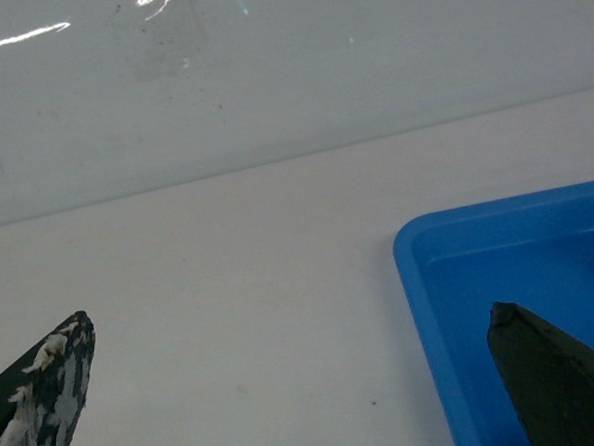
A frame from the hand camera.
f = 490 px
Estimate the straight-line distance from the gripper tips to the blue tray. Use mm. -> 326 mm
